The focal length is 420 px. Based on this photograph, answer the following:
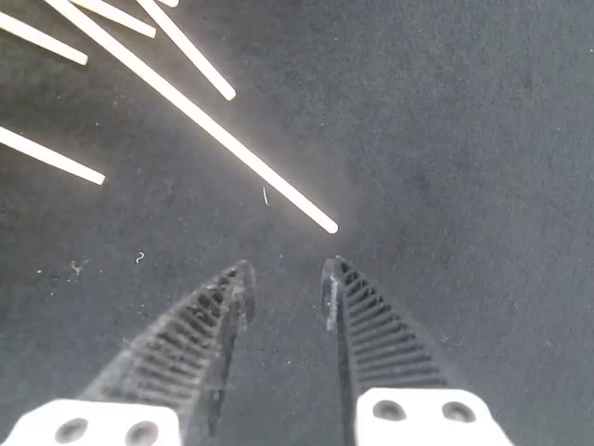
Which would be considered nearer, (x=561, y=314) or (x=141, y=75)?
(x=141, y=75)

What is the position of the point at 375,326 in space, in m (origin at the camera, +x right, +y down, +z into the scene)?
(0.020, 0.026, 0.101)

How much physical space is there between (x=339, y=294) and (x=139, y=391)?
56 millimetres

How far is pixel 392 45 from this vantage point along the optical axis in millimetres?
225

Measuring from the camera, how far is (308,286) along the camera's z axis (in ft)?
0.710

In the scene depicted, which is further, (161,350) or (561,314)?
(561,314)

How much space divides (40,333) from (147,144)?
0.094 meters

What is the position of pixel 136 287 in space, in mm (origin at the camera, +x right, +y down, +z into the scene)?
(-71, 31, 194)

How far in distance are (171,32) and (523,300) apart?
0.800ft

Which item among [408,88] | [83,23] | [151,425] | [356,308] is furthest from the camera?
[408,88]

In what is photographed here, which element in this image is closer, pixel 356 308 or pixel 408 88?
pixel 356 308

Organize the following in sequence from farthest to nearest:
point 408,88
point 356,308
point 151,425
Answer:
point 408,88 → point 356,308 → point 151,425

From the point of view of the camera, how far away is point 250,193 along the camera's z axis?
20.7 centimetres

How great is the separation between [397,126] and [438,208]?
5.1 cm

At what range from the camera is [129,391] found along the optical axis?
83 millimetres

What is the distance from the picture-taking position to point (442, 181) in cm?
23.6

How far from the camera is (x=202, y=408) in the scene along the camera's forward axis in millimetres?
86

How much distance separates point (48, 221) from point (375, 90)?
169 mm

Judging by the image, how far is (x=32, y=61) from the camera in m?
0.180

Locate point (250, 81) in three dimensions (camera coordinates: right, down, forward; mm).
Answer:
(-21, -67, 205)

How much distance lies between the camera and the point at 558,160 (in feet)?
0.847

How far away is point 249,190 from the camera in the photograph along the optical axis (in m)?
0.207
